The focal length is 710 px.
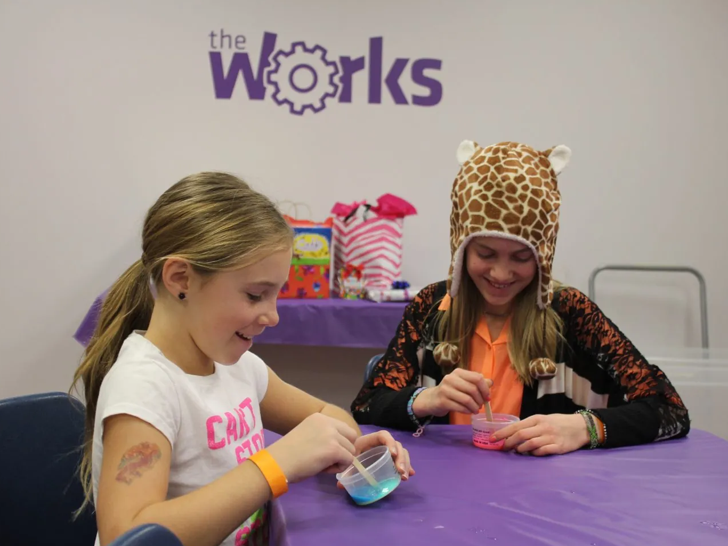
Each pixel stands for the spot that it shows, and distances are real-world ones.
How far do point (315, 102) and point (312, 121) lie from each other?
0.09 metres

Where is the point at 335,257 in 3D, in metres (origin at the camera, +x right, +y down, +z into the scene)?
(-0.13, -0.07, 3.30)

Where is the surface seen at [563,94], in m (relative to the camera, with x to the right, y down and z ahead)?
(0.97, -0.87, 3.49)

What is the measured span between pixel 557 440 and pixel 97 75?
2.88 meters

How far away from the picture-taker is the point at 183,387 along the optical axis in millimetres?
1085

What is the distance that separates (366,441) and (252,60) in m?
2.58

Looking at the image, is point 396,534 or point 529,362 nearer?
point 396,534

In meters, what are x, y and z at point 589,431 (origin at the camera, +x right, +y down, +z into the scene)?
(0.44, 0.31, 1.39)

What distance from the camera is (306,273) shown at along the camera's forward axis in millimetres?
3091

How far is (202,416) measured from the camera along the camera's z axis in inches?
43.3

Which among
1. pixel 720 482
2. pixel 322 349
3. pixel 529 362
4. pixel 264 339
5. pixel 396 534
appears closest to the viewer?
pixel 396 534

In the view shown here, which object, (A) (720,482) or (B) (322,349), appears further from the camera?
(B) (322,349)

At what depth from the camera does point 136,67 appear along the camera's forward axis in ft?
11.0

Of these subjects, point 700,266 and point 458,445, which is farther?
point 700,266

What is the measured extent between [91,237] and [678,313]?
116 inches

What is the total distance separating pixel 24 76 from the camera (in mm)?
3330

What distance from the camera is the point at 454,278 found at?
1719 millimetres

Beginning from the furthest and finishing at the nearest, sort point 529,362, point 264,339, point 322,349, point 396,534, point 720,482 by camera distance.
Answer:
point 322,349 > point 264,339 > point 529,362 > point 720,482 > point 396,534

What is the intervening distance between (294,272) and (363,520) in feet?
7.03

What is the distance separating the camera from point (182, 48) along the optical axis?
3360 mm

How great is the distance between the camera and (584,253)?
3547 millimetres

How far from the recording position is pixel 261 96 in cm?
341

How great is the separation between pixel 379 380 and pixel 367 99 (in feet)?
6.86
